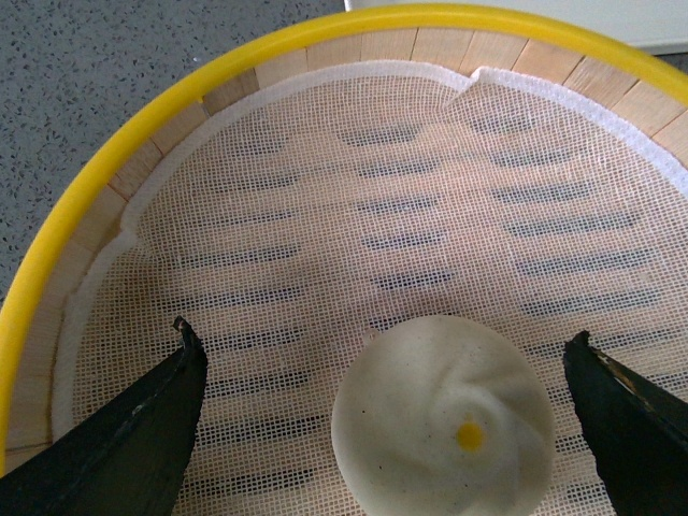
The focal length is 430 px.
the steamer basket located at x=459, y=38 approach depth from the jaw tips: 0.07 m
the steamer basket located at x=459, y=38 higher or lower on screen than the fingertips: higher
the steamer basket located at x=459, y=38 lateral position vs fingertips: right 0.03 m
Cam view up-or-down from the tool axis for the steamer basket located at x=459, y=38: up
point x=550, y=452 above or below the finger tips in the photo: below
